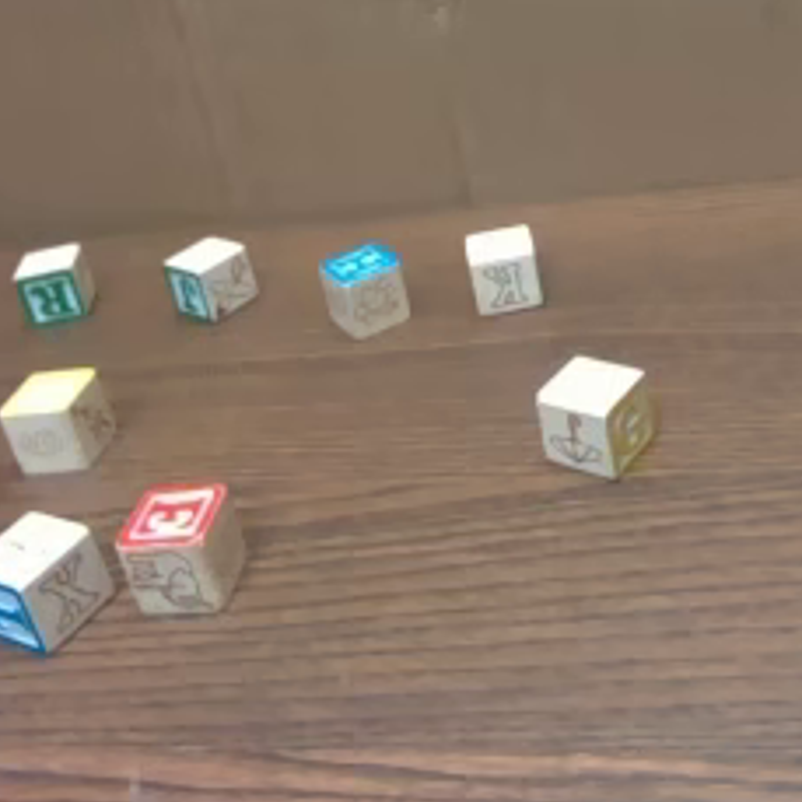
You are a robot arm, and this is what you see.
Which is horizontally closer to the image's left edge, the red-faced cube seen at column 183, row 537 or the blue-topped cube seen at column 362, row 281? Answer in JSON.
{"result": "the red-faced cube"}

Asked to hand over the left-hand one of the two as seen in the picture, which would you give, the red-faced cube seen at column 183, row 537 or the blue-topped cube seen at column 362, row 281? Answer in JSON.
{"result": "the red-faced cube"}

